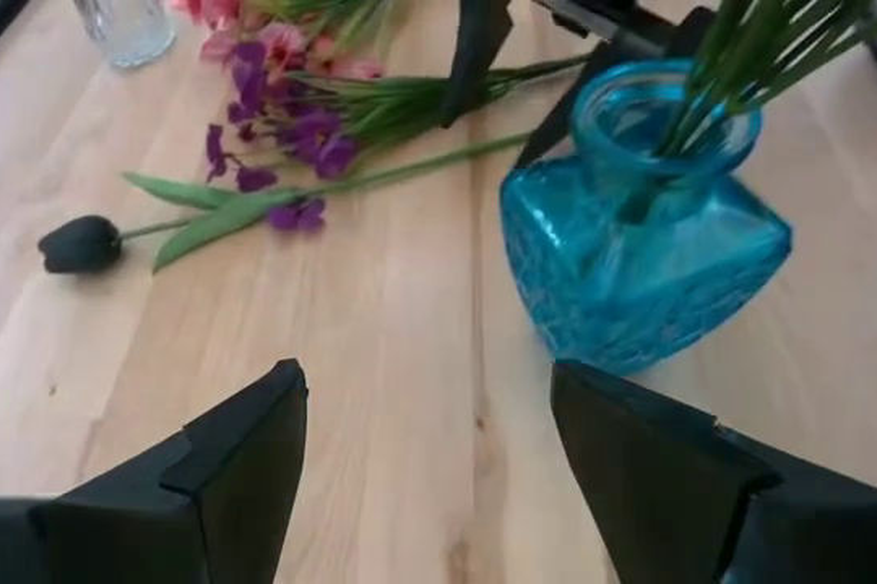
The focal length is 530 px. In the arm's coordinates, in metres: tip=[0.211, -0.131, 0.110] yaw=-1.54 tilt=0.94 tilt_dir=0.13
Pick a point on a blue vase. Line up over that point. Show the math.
Blue vase: pixel (652, 227)
Spot straight below the gripper: (445, 514)
Error right in the picture ≈ 0.067 m
Error up in the picture ≈ 0.056 m
Picture right, in the arm's axes = (cos(yaw), sin(yaw)) = (cos(-1.54), sin(-1.54)) = (0.031, -1.000)
Picture up, in the arm's axes = (-sin(yaw), cos(yaw)) = (1.000, 0.031)
Move = error right × picture right + error up × picture up = 0.067 × (0.031, -1.000) + 0.056 × (1.000, 0.031) = (0.058, -0.065) m
Goal = tip + move = (0.211, -0.131) + (0.058, -0.065) = (0.269, -0.196) m
Distance to move = √(0.058² + (-0.065)²) = 0.087 m
Lined up before moving (within 0.02 m)? 0.087 ≥ 0.02, so no
